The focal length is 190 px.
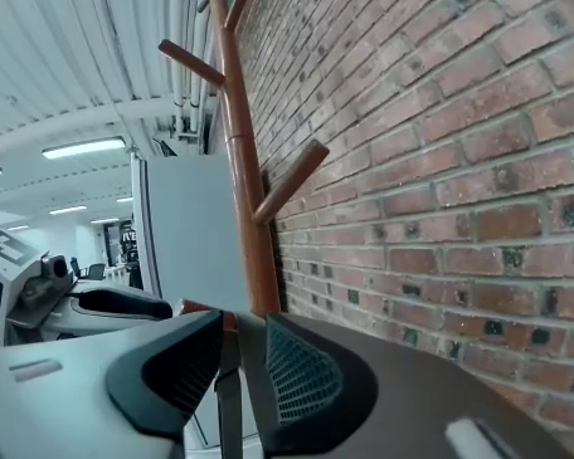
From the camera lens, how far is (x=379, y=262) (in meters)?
0.440

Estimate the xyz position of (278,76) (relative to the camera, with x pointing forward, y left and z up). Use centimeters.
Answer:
(64.8, 0.8, 62.2)

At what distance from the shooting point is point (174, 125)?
2.268 meters

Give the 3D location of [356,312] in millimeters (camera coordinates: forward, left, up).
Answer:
(520, -204, -234)

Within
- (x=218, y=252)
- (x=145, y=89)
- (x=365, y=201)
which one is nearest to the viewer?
(x=365, y=201)

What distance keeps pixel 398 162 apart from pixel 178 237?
2.376 ft

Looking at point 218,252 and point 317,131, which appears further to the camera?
point 218,252

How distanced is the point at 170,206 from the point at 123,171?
3969 mm

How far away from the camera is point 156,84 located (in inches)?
57.83

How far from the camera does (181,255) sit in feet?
2.140

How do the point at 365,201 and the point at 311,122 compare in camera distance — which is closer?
the point at 365,201

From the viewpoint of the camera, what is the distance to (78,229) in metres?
3.620

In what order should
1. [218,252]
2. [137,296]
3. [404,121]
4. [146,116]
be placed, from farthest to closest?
[146,116] → [218,252] → [404,121] → [137,296]

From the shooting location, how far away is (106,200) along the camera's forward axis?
12.221 ft

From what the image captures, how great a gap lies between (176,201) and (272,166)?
1.482 feet

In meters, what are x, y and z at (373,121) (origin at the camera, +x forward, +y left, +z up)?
(0.383, -0.199, 0.235)

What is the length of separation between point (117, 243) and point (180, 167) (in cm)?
572.7

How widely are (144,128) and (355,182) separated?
3088mm

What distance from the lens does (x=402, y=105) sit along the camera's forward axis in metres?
0.315

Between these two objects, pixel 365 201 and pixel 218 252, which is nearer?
pixel 365 201

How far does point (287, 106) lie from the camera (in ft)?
2.137

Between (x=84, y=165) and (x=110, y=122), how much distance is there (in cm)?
175.0

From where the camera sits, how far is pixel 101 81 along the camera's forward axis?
1.046 meters
